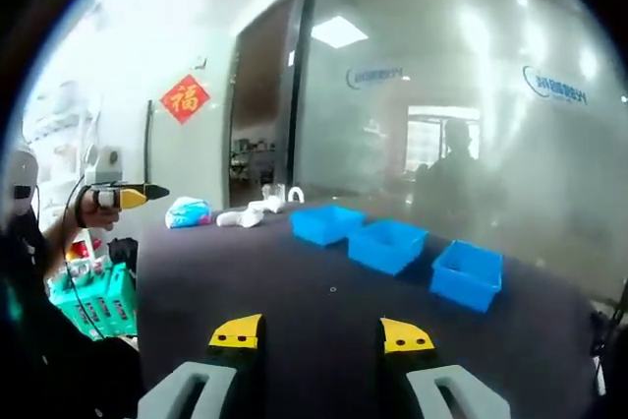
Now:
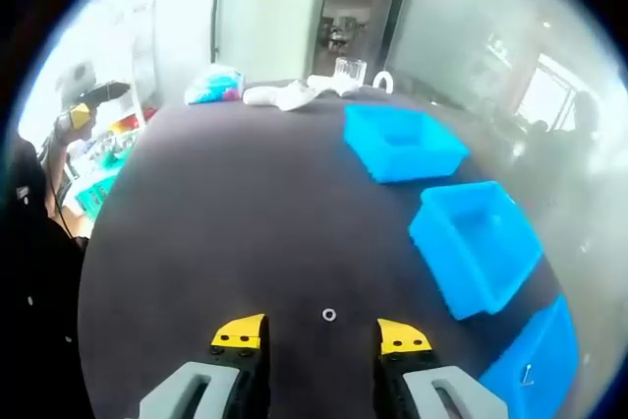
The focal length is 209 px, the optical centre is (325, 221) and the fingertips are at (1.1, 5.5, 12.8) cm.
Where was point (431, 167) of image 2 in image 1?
[347, 227]
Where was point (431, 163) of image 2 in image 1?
[346, 225]
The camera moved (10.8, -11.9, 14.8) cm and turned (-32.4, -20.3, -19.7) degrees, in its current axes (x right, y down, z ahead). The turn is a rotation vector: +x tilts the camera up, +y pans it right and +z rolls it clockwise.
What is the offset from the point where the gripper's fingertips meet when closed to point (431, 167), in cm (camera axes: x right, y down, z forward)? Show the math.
In image 1: (347, 227)
Lens distortion: too large to triangulate
Depth ≈ 24.8 cm
Right of the camera ≈ 14.2 cm
Down from the camera ≈ -7.2 cm
From the fingertips = (right, down, depth) − fingertips = (14.2, -7.2, 24.8) − (1.1, 5.5, 12.8) = (13.1, -12.7, 12.0) cm
Would closing now pinch that exact spot? no
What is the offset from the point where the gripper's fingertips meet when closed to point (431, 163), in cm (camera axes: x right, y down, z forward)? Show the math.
In image 1: (346, 225)
Lens distortion: too large to triangulate
Depth ≈ 24.2 cm
Right of the camera ≈ 14.0 cm
Down from the camera ≈ -7.6 cm
From the fingertips = (right, down, depth) − fingertips = (14.0, -7.6, 24.2) − (1.1, 5.5, 12.8) = (12.9, -13.1, 11.4) cm
Would closing now pinch that exact spot? no
